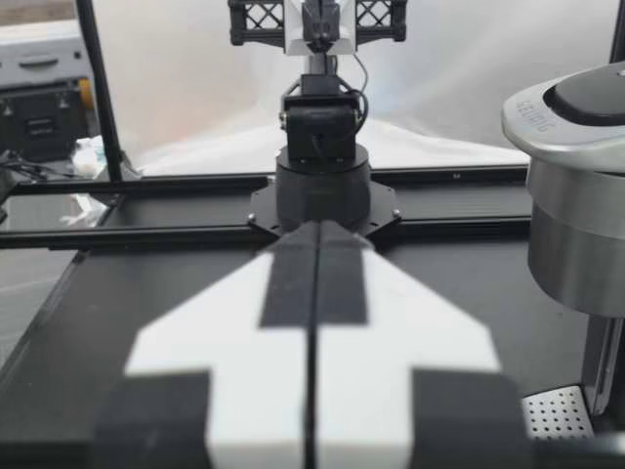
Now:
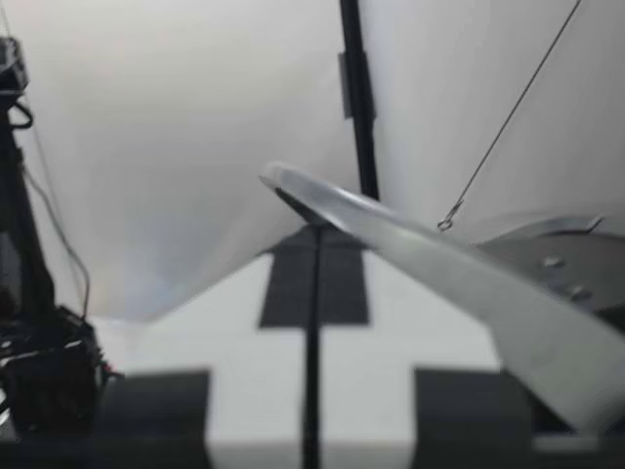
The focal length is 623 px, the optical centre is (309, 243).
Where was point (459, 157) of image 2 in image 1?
out of view
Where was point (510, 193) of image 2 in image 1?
out of view
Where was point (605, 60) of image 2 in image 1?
out of view
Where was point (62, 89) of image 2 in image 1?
out of view
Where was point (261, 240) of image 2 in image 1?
[500, 60]
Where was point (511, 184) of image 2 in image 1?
out of view
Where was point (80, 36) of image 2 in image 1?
out of view
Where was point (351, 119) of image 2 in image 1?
out of view
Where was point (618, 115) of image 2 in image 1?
out of view
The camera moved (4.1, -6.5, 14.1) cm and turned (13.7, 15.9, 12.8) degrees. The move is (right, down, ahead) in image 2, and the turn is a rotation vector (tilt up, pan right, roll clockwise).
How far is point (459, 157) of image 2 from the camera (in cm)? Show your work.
In image 1: out of view, so can't triangulate
Depth by eye ≈ 63.3 cm
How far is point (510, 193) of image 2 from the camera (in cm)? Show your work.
In image 1: out of view, so can't triangulate
Depth by eye ≈ 57.0 cm
